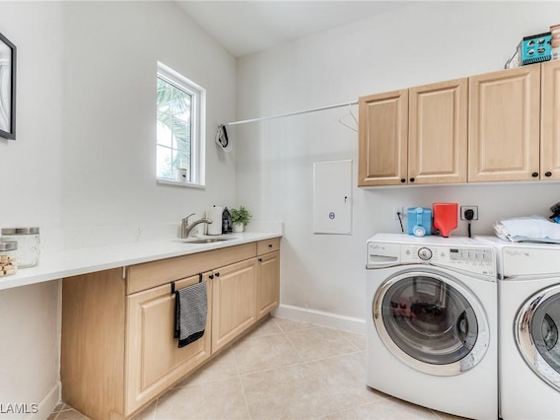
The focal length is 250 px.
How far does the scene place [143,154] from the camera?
1993mm

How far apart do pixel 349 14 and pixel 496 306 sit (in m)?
2.62

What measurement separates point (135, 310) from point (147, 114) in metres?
1.49

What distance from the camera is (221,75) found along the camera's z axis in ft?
9.32

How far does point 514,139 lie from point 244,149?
2404mm

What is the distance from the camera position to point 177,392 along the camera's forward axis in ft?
5.13

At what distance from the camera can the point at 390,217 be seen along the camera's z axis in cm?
224

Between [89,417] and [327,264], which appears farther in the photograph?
[327,264]

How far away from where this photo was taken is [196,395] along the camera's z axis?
1.54 meters

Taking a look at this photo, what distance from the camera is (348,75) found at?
97.3 inches

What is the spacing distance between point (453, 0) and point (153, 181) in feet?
9.45

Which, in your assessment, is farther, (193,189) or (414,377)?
(193,189)

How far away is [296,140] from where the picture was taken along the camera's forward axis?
8.86 ft

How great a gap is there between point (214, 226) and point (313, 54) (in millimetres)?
2044

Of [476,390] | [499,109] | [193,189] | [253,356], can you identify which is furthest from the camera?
[193,189]

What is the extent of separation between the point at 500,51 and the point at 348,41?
49.0 inches

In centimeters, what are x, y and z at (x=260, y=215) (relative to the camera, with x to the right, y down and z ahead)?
(-22, 6, 288)

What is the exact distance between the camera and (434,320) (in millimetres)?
1471

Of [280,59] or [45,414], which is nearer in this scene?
[45,414]

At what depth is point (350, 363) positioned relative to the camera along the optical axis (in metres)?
1.88

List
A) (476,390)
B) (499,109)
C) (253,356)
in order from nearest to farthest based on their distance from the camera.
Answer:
(476,390), (499,109), (253,356)

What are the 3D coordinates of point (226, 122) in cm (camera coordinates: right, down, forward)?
(-62, -101, 292)

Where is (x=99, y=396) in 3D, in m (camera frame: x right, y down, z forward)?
(-0.93, 0.96, 1.33)
